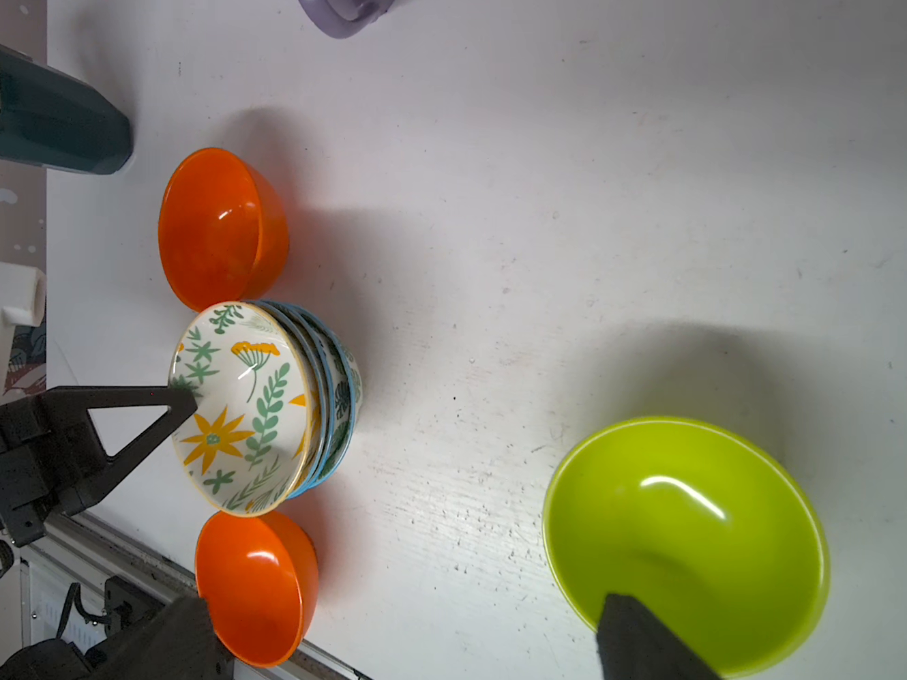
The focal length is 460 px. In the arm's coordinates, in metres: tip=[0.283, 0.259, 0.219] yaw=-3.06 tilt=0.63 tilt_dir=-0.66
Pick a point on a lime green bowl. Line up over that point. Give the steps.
Lime green bowl: at (682, 521)
Going straight down, the gripper lands at: (569, 434)
Gap right in the image ≈ 0.059 m
Gap up in the image ≈ -0.035 m
Image right, in the arm's axes = (cos(yaw), sin(yaw)) = (cos(-3.06), sin(-3.06)) = (-0.997, -0.082)
Image up, in the arm's axes = (-sin(yaw), cos(yaw)) = (0.082, -0.997)
Move = gap right × image right + gap up × image up = 0.059 × (-0.997, -0.082) + (-0.035) × (0.082, -0.997) = (-0.062, 0.030) m
Goal = tip + move = (0.283, 0.259) + (-0.062, 0.030) = (0.221, 0.289) m
Distance to move = √((-0.062)² + 0.030²) = 0.069 m
Already lined up (within 0.02 m)? 0.069 ≥ 0.02, so no
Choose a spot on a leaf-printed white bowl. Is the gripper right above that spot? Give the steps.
Leaf-printed white bowl: at (241, 444)
Going straight down, the gripper lands at: (569, 434)
Gap right in the image ≈ -0.200 m
Gap up in the image ≈ -0.015 m
Image right, in the arm's axes = (cos(yaw), sin(yaw)) = (cos(-3.06), sin(-3.06)) = (-0.997, -0.082)
Image up, in the arm's axes = (-sin(yaw), cos(yaw)) = (0.082, -0.997)
Move = gap right × image right + gap up × image up = -0.200 × (-0.997, -0.082) + (-0.015) × (0.082, -0.997) = (0.198, 0.031) m
Goal = tip + move = (0.283, 0.259) + (0.198, 0.031) = (0.481, 0.290) m
Distance to move = √(0.198² + 0.031²) = 0.200 m
Lined up (within 0.02 m)? 0.200 ≥ 0.02, so no
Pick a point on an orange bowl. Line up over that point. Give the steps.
Orange bowl: at (259, 578)
Going straight down, the gripper lands at: (569, 434)
Gap right in the image ≈ -0.234 m
Gap up in the image ≈ -0.131 m
Image right, in the arm's axes = (cos(yaw), sin(yaw)) = (cos(-3.06), sin(-3.06)) = (-0.997, -0.082)
Image up, in the arm's axes = (-sin(yaw), cos(yaw)) = (0.082, -0.997)
Move = gap right × image right + gap up × image up = -0.234 × (-0.997, -0.082) + (-0.131) × (0.082, -0.997) = (0.223, 0.150) m
Goal = tip + move = (0.283, 0.259) + (0.223, 0.150) = (0.506, 0.409) m
Distance to move = √(0.223² + 0.150²) = 0.269 m
Already lined up (within 0.02 m)? 0.269 ≥ 0.02, so no
